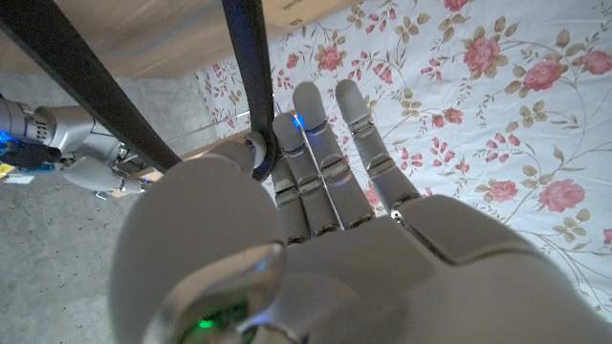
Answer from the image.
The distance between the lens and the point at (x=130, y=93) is 728 millimeters.
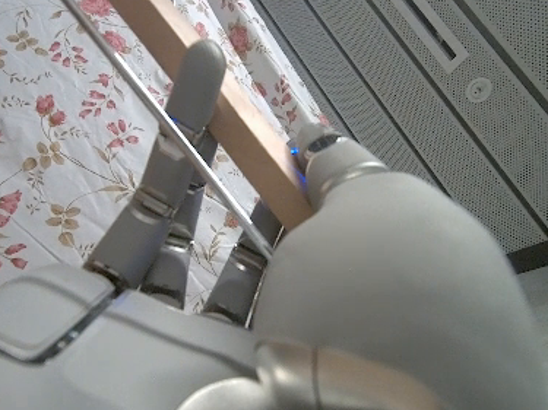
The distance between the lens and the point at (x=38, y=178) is 486 millimeters.
